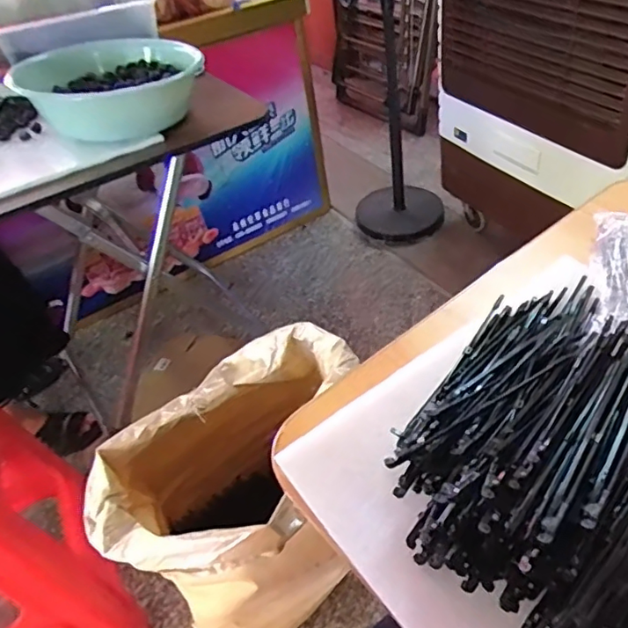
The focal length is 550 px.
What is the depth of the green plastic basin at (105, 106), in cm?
97.2
